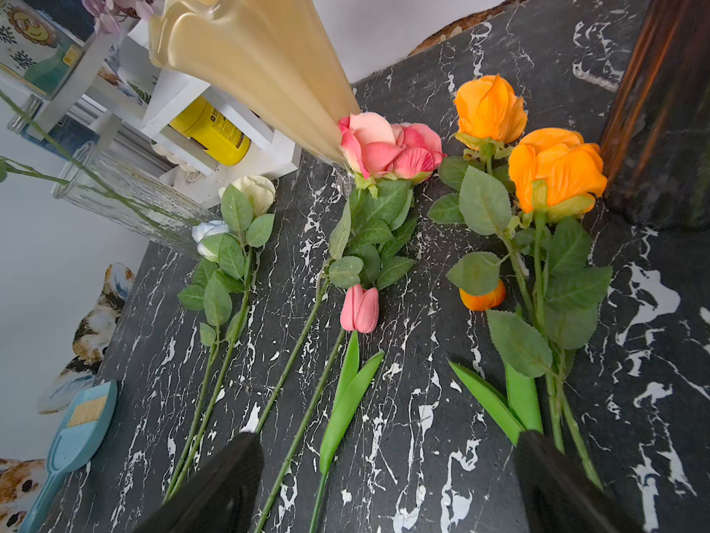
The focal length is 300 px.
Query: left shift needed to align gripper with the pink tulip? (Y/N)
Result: Y
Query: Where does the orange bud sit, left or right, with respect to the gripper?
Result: right
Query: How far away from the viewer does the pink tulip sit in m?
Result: 0.29
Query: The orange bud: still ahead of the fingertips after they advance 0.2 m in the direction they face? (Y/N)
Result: N
